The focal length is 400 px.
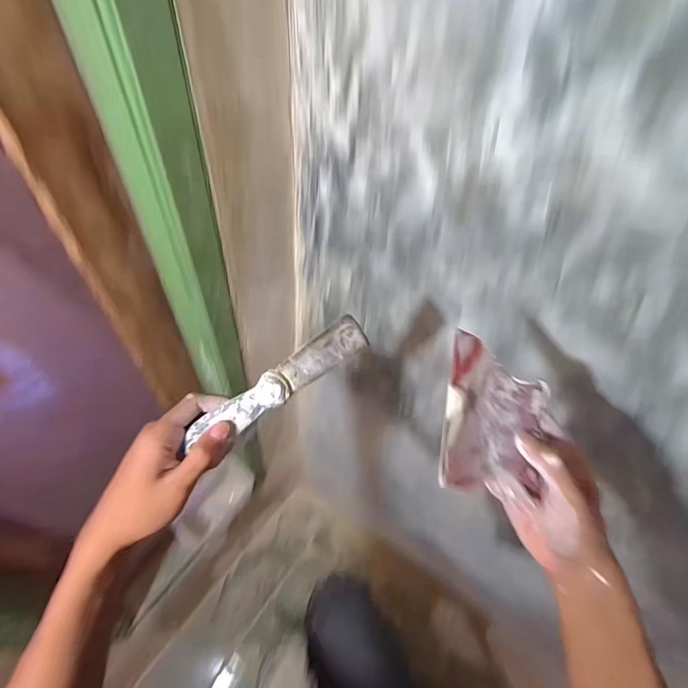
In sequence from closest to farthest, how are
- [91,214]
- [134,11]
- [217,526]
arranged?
[134,11]
[91,214]
[217,526]

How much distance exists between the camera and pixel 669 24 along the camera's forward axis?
0.233 meters

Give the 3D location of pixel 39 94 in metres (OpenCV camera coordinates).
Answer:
(-0.242, -0.199, 0.308)

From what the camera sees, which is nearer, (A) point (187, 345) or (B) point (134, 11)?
(B) point (134, 11)

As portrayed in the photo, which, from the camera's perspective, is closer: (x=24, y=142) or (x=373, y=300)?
(x=24, y=142)

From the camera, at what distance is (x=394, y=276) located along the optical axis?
526 mm

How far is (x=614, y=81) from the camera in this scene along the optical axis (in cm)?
26.6

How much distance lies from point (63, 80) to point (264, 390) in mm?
303

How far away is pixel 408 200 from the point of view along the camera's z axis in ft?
1.404

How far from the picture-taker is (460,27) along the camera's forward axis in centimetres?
29.1

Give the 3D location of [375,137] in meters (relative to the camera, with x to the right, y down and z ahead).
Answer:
(0.033, -0.212, 0.400)

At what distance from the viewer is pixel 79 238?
0.412 metres

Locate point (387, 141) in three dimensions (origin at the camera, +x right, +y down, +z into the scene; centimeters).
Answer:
(4.4, -20.5, 39.4)

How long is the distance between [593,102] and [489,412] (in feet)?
0.791

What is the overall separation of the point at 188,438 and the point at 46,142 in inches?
11.04

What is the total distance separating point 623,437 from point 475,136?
1.297 feet

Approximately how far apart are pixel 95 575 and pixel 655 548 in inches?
28.12

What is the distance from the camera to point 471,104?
1.070ft

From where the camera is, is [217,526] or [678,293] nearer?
[678,293]

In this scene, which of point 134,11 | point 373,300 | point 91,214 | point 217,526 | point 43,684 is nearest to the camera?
point 134,11

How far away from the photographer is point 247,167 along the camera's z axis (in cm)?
42.4

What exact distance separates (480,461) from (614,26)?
30.7 centimetres

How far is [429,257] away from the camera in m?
0.467
